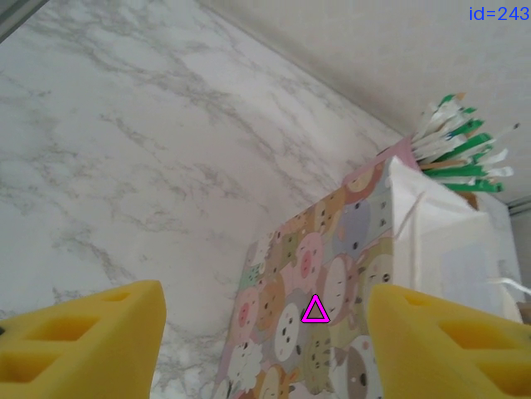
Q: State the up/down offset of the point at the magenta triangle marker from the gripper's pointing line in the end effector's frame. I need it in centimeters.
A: down by 13.7 cm
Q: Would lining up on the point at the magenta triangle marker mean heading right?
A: yep
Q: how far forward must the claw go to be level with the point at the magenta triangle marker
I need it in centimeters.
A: 12.1 cm
